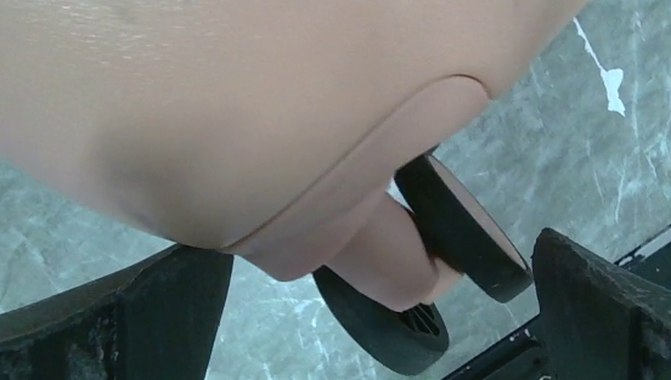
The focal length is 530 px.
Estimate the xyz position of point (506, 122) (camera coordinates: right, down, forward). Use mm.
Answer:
(112, -45, 331)

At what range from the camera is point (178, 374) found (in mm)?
118

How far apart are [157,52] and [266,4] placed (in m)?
0.024

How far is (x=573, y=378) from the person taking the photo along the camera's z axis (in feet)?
0.357

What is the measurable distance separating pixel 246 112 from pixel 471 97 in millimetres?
44

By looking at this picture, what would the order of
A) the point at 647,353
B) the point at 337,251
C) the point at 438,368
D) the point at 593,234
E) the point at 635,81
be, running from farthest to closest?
the point at 438,368 → the point at 593,234 → the point at 635,81 → the point at 337,251 → the point at 647,353

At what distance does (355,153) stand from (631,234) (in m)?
0.346

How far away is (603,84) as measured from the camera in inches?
12.81

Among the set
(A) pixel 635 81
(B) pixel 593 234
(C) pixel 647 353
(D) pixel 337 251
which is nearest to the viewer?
(C) pixel 647 353

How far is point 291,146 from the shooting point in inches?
3.98

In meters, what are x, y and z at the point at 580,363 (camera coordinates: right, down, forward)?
(0.051, 0.036, 0.104)

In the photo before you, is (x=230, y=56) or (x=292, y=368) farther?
(x=292, y=368)

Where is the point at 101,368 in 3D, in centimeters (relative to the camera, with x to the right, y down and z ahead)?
(-3.7, 2.9, 9.0)

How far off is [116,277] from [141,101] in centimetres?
3.5

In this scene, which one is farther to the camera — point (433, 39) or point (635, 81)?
point (635, 81)

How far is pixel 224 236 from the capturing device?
0.117 metres

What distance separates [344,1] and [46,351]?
0.223 feet

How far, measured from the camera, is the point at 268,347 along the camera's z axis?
1.261 ft

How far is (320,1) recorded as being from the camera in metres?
0.087

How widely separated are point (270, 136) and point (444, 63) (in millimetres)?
35

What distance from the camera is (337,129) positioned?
100 millimetres

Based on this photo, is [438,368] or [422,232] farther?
[438,368]

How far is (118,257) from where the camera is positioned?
35.1cm
